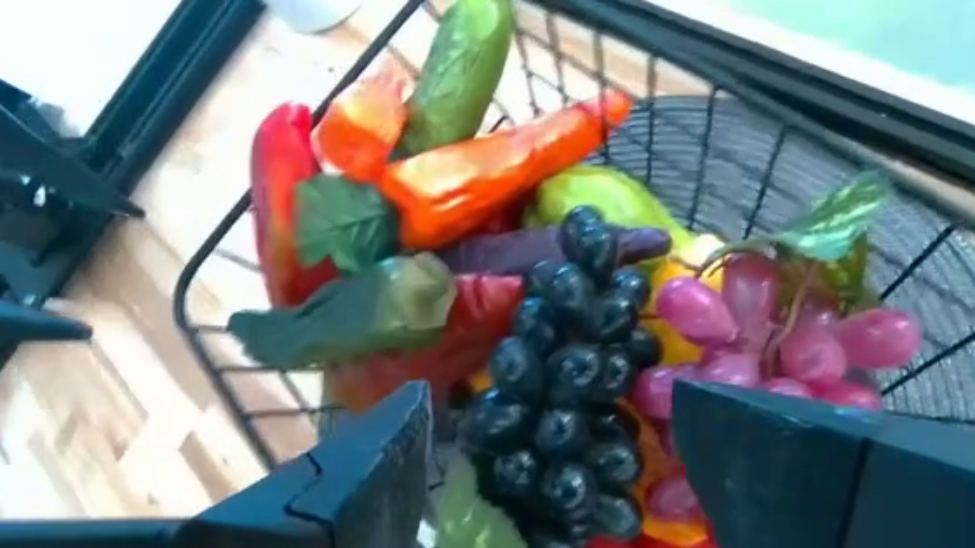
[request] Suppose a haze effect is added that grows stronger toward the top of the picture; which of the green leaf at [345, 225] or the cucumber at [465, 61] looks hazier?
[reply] The cucumber
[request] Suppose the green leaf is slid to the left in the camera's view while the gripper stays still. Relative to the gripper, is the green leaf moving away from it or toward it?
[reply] Away from it
